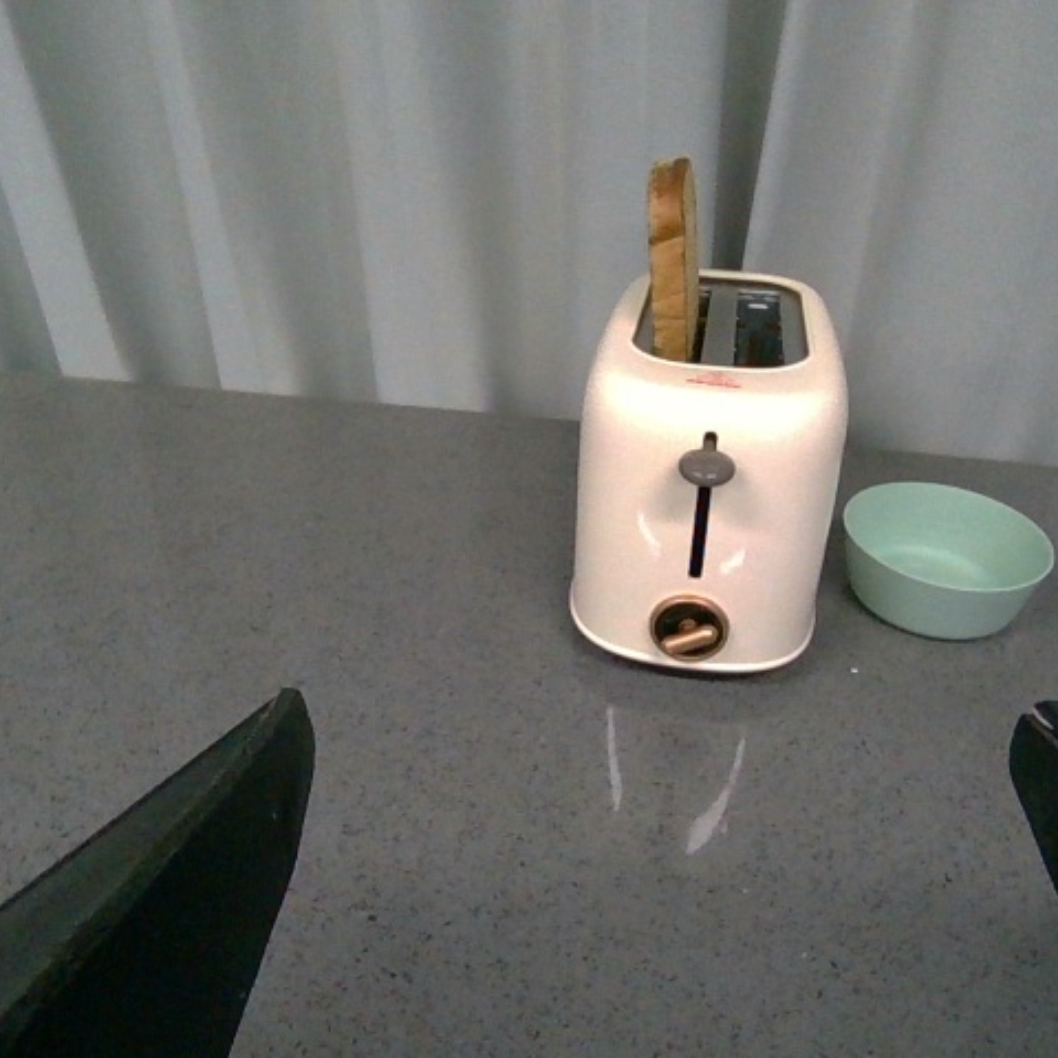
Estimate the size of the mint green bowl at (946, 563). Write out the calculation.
True size ≈ 11.4 cm
Opposite edges: (849, 560), (1052, 560)
Size in pixels = 1052 − 849 = 203 px
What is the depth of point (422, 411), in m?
0.772
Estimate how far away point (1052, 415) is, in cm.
68.2
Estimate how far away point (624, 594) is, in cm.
43.8
